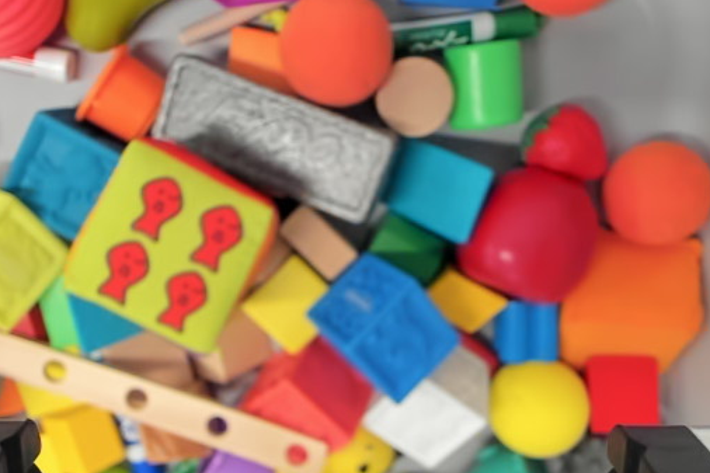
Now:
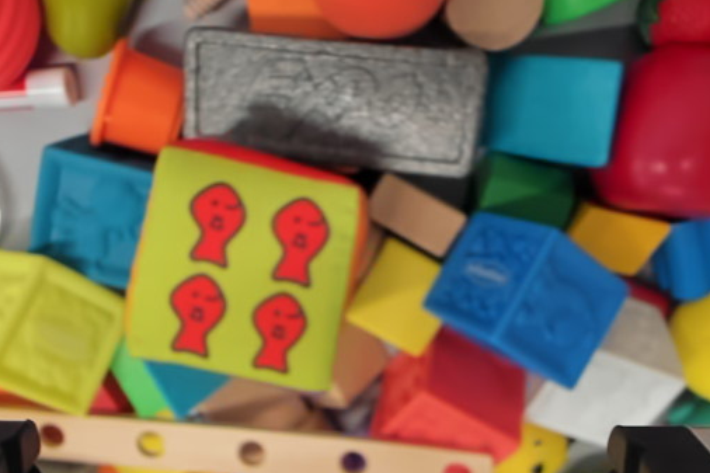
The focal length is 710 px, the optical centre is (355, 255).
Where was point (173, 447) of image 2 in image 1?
[73, 378]
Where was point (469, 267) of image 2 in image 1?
[347, 293]
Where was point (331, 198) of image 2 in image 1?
[251, 211]
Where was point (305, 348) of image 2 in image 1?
[200, 317]
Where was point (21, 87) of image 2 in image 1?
[31, 58]
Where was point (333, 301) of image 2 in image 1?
[231, 287]
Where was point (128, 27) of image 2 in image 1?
[130, 35]
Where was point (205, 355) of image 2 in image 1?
[122, 303]
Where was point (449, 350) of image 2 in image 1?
[319, 356]
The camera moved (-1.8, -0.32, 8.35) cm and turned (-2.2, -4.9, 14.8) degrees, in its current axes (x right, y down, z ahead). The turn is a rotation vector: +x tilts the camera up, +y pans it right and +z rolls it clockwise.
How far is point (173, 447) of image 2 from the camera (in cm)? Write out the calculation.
Match in image 1: (73, 378)
Lens distortion: small
Without the rotation = (73, 378) rotated by (2.2, 4.9, -14.8) degrees = (178, 405)
Parallax in y = 405 - 447 = -42 px
Pixels from centre = 405 - 255 = 150 px
Depth = (focal length * move down - pixels from centre * move ahead) / parallax = (710 * (-0.32) - 150 * 8.35) / (-42) = (-227.2 - 1252.5) / (-42) = -1479.7 / (-42) = 35.2 cm
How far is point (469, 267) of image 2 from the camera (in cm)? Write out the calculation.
Match in image 1: (347, 293)
Lens distortion: small
Without the rotation = (347, 293) rotated by (2.2, 4.9, -14.8) degrees = (414, 259)
Parallax in x = 414 - 469 = -55 px
Pixels from centre = 414 - 355 = 59 px
Depth = (focal length * move right - pixels from centre * move ahead) / parallax = (710 * (-1.8) - 59 * 8.35) / (-55) = (-1278 - 492.65) / (-55) = -1770.65 / (-55) = 32.2 cm
